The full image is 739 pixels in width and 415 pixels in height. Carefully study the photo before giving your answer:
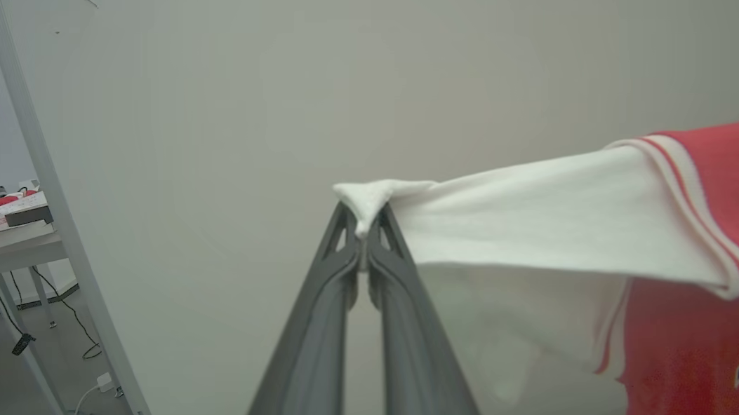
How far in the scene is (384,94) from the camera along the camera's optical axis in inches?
16.61

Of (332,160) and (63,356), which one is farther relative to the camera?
(63,356)

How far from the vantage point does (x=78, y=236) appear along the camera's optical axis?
1.358ft

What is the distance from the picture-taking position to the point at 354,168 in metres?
0.445

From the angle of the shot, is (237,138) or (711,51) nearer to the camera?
(237,138)

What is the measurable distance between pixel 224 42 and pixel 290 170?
16.7 centimetres

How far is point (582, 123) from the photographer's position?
0.489 m

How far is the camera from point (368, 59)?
1.319 ft

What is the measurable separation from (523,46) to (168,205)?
499mm

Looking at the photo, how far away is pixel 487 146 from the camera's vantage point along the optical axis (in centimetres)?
47.1

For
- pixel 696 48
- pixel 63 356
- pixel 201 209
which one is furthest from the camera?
pixel 63 356

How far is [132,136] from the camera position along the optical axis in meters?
0.377

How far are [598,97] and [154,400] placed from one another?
793 millimetres

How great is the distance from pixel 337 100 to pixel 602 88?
14.60 inches

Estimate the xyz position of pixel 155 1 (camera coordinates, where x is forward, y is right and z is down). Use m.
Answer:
(0.333, -0.229, -0.221)

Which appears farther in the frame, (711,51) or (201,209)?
(711,51)

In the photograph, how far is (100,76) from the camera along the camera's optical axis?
0.347 meters

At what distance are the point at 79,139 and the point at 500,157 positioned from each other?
0.530m

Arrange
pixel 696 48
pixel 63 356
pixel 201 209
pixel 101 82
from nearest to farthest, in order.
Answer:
pixel 101 82, pixel 201 209, pixel 696 48, pixel 63 356

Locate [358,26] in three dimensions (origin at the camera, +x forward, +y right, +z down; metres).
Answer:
(0.386, -0.013, -0.213)

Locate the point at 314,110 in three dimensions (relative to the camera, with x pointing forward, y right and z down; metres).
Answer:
(0.413, -0.068, -0.121)

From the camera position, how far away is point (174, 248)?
44.3 cm

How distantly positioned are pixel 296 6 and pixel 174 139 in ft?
0.689
